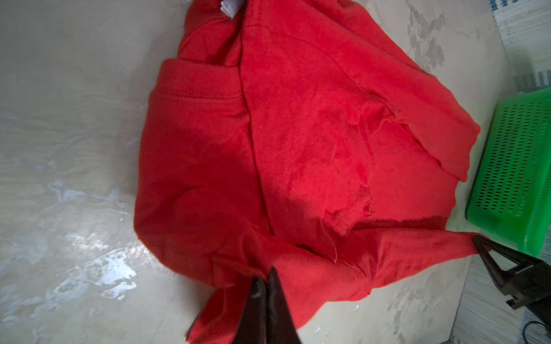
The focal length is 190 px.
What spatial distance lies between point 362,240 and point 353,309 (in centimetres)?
11.8

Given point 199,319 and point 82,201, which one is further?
point 199,319

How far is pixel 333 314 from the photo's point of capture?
270 millimetres

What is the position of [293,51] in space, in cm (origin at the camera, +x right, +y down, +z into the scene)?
(2.4, -9.5, 16.9)

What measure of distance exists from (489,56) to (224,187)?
0.639 m

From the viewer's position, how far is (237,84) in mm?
148

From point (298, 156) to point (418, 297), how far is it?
1.482 ft

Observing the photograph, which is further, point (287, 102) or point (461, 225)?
point (461, 225)

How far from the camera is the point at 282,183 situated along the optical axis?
7.13 inches

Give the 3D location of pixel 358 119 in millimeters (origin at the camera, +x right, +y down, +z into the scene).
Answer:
(106, -51, 220)

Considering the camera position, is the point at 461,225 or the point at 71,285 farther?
the point at 461,225

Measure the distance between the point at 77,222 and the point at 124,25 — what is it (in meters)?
0.125

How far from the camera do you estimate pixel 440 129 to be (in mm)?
335

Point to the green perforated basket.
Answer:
(513, 166)

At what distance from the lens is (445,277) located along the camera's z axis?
467mm

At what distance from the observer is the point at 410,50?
28.1 cm

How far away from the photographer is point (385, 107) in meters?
0.231

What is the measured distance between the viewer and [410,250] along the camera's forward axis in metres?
0.291
